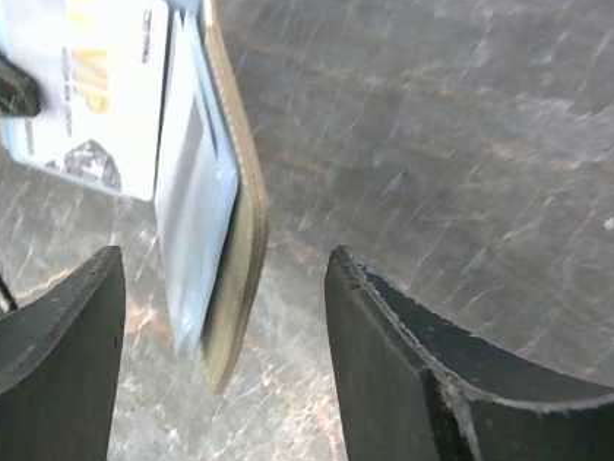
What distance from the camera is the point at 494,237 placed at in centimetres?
25.2

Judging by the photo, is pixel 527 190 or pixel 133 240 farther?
pixel 133 240

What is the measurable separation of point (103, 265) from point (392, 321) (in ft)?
0.192

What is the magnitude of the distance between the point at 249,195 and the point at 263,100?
8.03 inches

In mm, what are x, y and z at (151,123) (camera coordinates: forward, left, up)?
(202, 51, 35)

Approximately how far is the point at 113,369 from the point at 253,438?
0.159m

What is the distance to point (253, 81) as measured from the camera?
32.3cm

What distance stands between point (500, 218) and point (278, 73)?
132 mm

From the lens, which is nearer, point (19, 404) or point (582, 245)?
point (19, 404)

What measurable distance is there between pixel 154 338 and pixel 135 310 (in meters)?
0.020

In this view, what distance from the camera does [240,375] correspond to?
283 mm

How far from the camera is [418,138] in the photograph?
0.276 m

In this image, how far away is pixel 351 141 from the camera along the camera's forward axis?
28.9cm

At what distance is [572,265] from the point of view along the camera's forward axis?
0.783ft

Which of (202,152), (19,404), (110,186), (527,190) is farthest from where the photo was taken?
(527,190)

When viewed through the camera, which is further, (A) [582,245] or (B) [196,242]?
(A) [582,245]

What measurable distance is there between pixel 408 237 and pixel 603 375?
3.27 inches

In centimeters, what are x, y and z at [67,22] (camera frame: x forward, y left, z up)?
(17.7, 7.1, 6.2)

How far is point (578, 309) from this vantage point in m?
0.234

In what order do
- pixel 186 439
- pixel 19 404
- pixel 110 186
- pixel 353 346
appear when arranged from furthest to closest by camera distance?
pixel 186 439 → pixel 110 186 → pixel 353 346 → pixel 19 404

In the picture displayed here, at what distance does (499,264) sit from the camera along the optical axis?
0.818 feet

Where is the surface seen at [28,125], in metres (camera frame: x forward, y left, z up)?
(0.213, 0.099, 0.037)

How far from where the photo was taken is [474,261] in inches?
9.97
